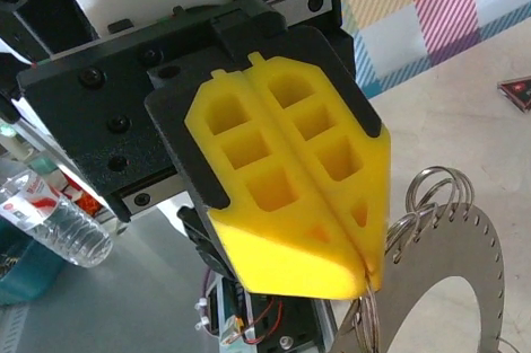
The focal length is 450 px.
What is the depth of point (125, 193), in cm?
14.7
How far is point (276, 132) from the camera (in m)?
0.110
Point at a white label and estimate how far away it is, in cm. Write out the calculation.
Location: (34, 203)
Edges: (10, 221), (51, 187)
Apparent span = √((51 - 10)² + (221 - 187)²) = 53 px
Real span ≈ 6.7 cm
Distance = focal length × real span / apparent span = 450 × 6.7 / 53 = 56.9 cm
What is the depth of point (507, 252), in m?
0.422
